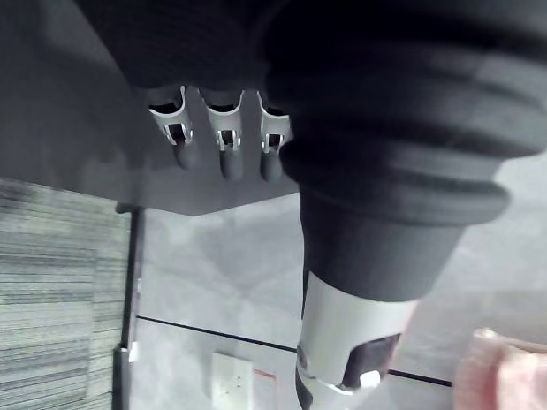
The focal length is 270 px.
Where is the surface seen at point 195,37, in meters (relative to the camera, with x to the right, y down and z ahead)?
(-0.019, -0.041, 0.068)

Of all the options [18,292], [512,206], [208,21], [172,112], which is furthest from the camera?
[18,292]

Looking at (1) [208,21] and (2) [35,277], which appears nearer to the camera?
(1) [208,21]

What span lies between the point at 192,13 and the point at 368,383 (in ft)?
0.381

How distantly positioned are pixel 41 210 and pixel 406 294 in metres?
0.750

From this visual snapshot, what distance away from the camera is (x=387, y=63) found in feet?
0.161

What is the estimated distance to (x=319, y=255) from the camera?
2.92 inches

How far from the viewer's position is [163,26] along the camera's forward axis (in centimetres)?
6.5

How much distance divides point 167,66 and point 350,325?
0.092 m

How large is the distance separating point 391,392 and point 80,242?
0.701 metres

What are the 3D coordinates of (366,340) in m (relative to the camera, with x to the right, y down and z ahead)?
(0.027, 0.040, 0.077)

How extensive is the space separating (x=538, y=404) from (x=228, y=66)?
303 mm

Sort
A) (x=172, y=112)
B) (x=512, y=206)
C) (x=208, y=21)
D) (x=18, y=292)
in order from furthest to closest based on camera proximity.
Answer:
(x=18, y=292) → (x=512, y=206) → (x=172, y=112) → (x=208, y=21)

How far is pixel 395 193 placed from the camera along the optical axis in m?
0.057

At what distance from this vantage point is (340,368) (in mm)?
85

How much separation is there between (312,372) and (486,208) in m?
0.078

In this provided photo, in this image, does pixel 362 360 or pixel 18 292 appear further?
pixel 18 292

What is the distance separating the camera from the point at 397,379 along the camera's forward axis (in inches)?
10.70

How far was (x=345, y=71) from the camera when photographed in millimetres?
53

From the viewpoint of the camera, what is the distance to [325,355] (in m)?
0.086

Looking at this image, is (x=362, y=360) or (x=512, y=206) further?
(x=512, y=206)

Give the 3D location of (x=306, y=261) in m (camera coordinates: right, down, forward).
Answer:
(0.010, 0.018, 0.084)

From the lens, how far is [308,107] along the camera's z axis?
0.202ft
